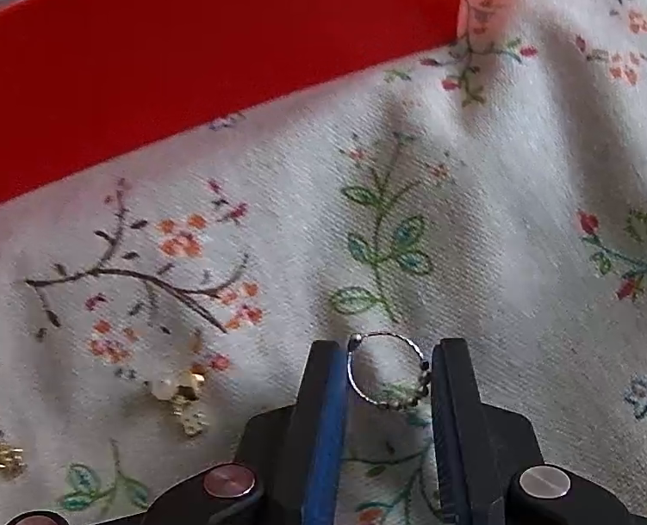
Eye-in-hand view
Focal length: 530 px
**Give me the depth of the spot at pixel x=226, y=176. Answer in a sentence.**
The spot at pixel x=226, y=176 sits 14.9 centimeters from the camera.

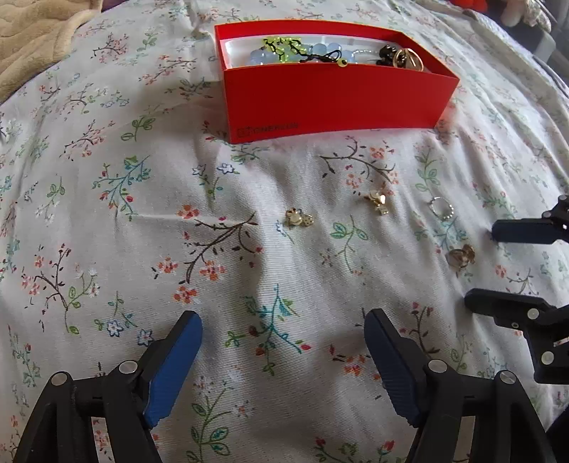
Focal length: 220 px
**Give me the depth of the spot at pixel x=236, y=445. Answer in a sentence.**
The spot at pixel x=236, y=445 sits 8.8 centimeters from the camera.

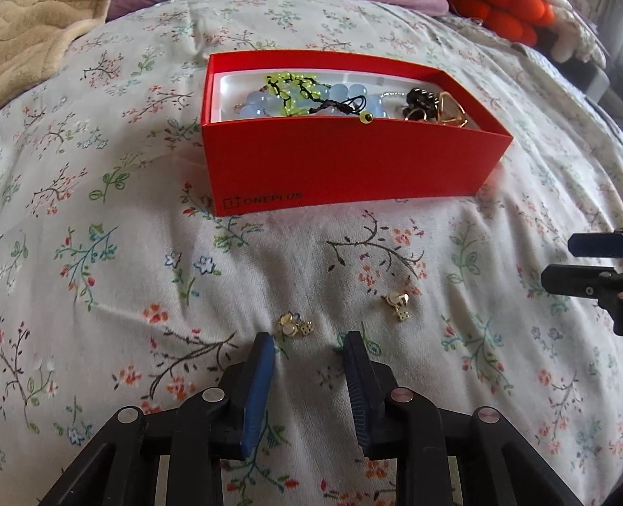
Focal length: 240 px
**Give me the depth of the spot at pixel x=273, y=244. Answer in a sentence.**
The spot at pixel x=273, y=244 sits 13.7 centimeters from the camera.

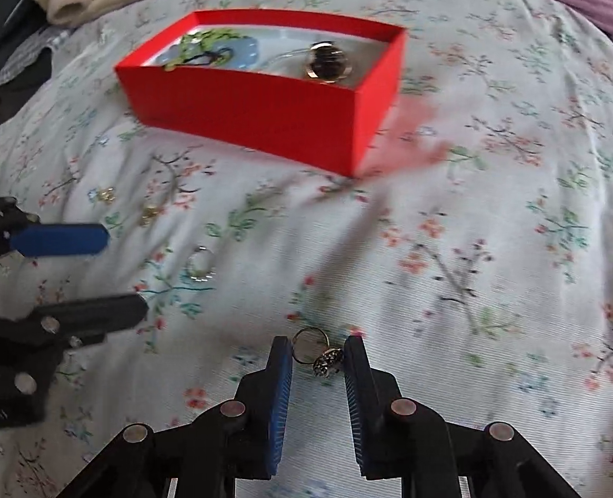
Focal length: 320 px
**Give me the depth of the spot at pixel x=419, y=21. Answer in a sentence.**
The spot at pixel x=419, y=21 sits 26.0 centimeters from the camera.

